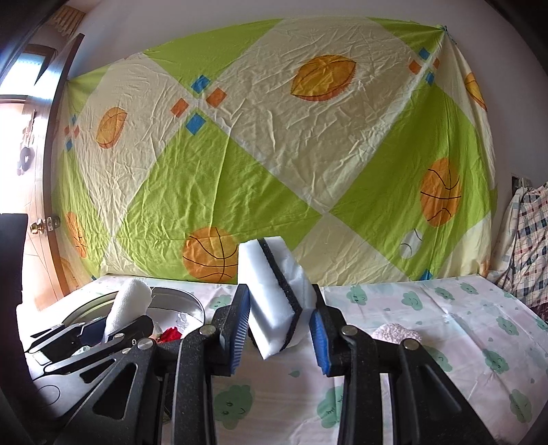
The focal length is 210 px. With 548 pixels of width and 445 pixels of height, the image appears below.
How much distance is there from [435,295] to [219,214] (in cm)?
50.2

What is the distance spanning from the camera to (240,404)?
7.08 inches

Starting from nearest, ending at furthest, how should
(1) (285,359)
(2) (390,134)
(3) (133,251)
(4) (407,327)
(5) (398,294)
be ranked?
(1) (285,359) → (4) (407,327) → (2) (390,134) → (5) (398,294) → (3) (133,251)

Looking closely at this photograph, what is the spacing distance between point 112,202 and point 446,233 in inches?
34.07

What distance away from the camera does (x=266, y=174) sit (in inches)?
15.43

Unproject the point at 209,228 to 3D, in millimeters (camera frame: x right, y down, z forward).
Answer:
(-143, -15, 430)

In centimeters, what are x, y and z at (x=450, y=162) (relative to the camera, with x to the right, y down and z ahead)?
(41.0, -17.4, 34.7)

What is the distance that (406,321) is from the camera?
0.30 metres

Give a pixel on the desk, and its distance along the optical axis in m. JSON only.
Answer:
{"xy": [445, 308], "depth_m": 0.298}

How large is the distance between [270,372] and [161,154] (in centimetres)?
47.0

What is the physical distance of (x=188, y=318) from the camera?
331 millimetres

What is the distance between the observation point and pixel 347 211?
1.357ft

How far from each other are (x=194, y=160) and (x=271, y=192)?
178 mm

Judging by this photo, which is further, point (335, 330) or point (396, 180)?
point (396, 180)

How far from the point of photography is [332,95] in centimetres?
34.2

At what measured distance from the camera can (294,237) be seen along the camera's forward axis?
436 mm

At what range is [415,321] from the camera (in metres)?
0.29

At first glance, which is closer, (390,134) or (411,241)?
(390,134)
